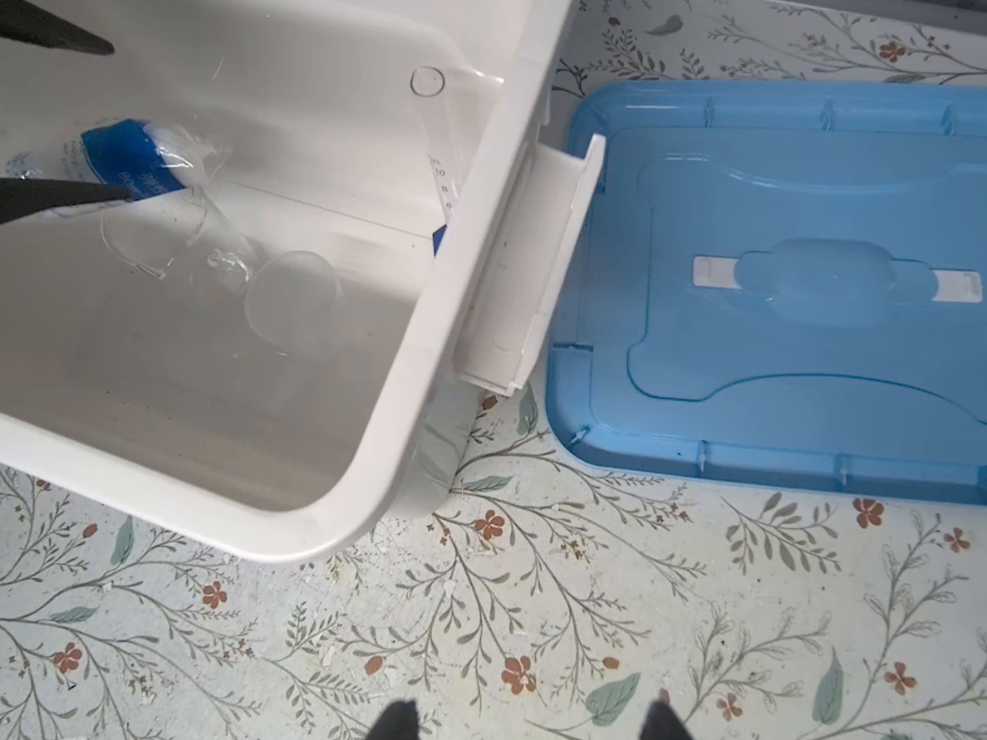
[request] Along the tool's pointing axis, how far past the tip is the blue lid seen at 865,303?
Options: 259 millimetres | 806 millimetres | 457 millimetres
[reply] 259 millimetres
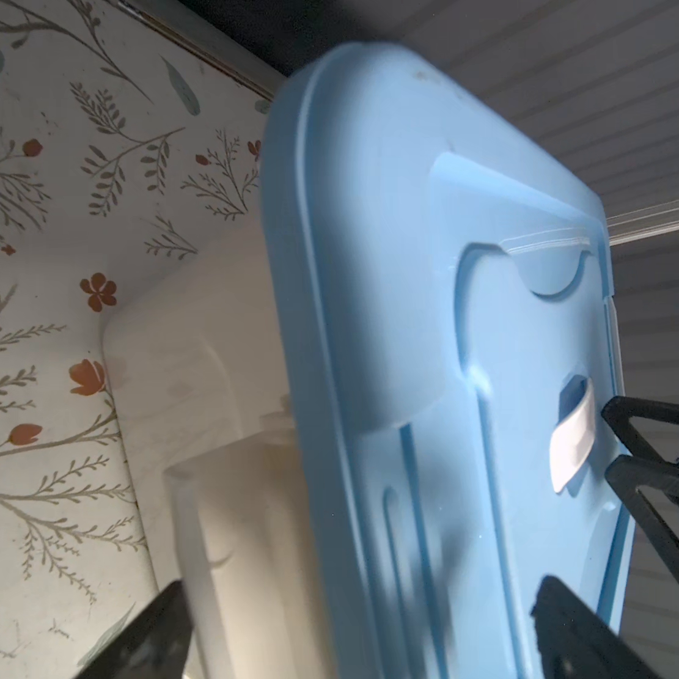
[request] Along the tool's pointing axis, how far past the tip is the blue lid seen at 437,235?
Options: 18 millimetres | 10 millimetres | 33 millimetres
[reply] 33 millimetres
